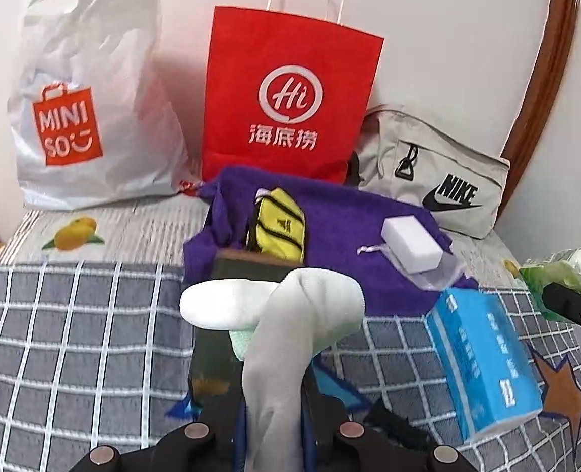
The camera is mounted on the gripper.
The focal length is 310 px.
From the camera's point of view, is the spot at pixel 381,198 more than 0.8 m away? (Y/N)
N

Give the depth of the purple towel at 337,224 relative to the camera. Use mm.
442

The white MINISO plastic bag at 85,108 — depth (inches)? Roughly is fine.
10

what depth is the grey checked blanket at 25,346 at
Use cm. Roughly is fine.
19

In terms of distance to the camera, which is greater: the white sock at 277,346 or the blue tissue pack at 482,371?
blue tissue pack

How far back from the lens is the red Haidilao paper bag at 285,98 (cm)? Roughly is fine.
40

